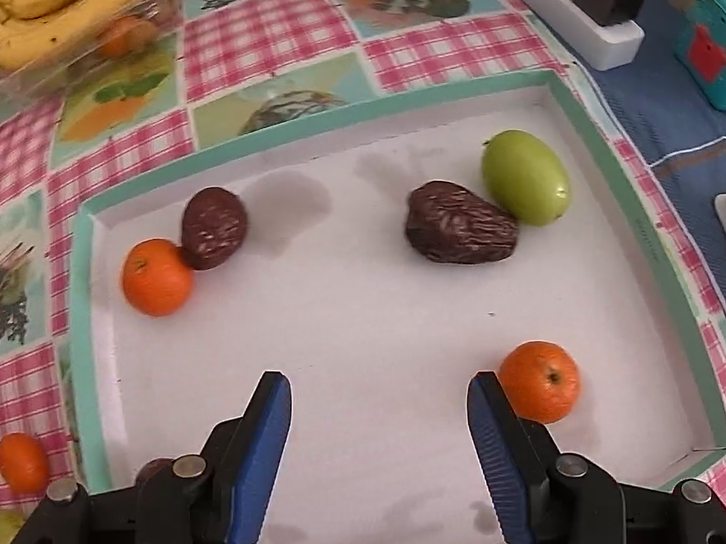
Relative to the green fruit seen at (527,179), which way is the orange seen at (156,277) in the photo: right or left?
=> Left.
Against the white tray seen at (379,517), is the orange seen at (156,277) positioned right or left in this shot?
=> Left.
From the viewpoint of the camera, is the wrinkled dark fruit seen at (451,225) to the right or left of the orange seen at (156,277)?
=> Right.
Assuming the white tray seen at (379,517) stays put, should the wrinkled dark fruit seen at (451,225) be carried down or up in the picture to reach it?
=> Down.
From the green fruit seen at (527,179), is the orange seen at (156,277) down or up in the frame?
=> Down.
